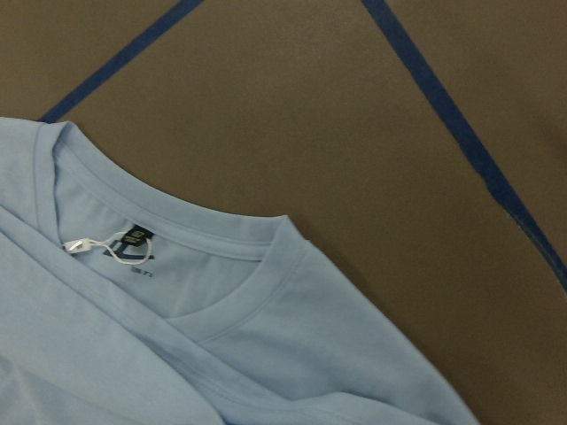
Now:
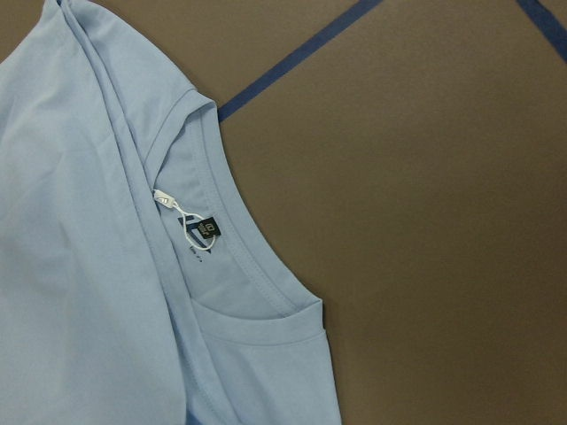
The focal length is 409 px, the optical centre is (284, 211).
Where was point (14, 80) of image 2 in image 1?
out of view
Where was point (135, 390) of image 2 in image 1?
out of view
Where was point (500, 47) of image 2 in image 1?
[339, 34]
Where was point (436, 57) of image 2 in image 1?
[279, 43]
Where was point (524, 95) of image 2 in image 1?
[362, 84]
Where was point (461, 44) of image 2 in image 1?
[303, 30]
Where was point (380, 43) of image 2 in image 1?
[226, 28]
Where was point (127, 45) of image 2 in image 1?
out of view
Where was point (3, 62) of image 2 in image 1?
out of view
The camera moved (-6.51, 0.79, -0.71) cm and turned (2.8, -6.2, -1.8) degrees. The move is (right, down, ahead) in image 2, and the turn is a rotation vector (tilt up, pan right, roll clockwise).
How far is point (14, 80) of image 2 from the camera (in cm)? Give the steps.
Same point in image 1: out of view, so can't triangulate
Depth by eye ≈ 38.0 cm
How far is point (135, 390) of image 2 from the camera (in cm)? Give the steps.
Same point in image 1: out of view, so can't triangulate
Depth by eye ≈ 30.7 cm
